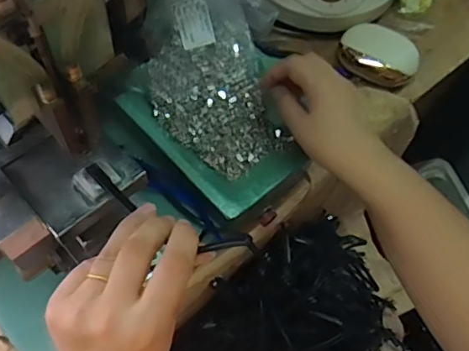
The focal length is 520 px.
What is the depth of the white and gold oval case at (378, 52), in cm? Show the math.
Edges: (340, 38), (417, 72)
Real span ≈ 9.4 cm
Apparent span = √((417 − 340)² + (72 − 38)²) = 84 px
Distance = focal length × real span ÷ apparent span = 520 × 9.4 ÷ 84 = 58.2 cm
